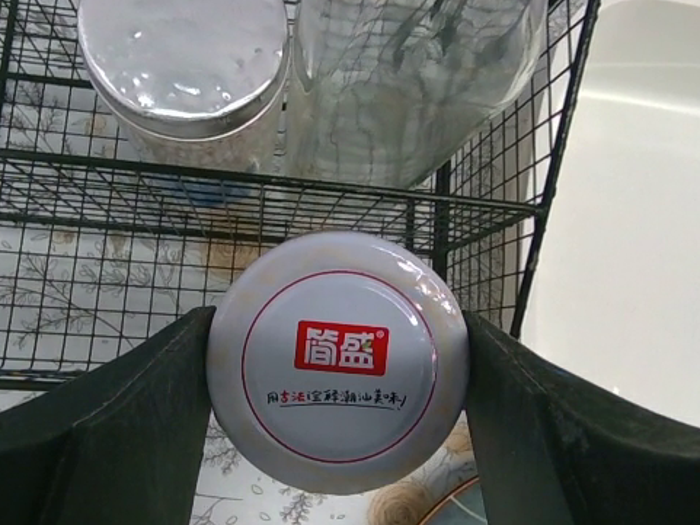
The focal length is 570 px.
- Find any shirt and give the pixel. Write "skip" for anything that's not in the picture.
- skip
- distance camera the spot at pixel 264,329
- 125 mm, roughly.
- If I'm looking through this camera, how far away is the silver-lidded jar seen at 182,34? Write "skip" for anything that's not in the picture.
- I'd estimate 154 mm.
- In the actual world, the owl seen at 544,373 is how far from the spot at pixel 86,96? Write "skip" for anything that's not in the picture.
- skip
